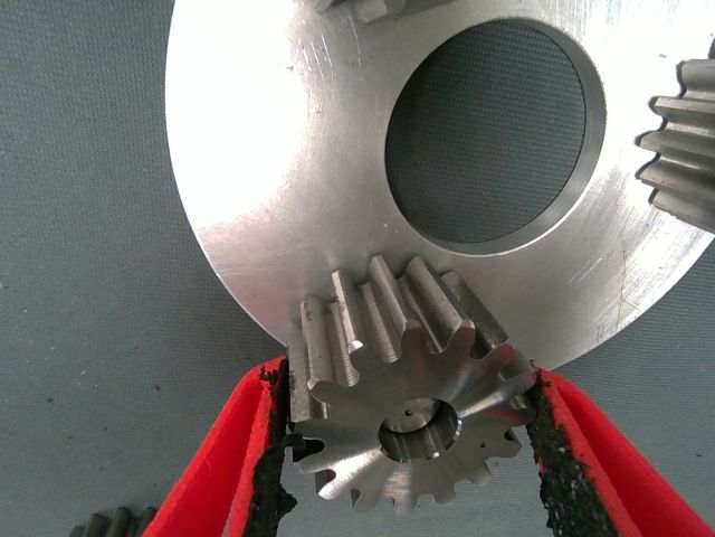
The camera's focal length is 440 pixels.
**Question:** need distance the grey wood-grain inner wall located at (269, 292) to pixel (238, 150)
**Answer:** I don't see the grey wood-grain inner wall anywhere in the frame.

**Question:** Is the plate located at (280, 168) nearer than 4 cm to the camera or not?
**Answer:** no

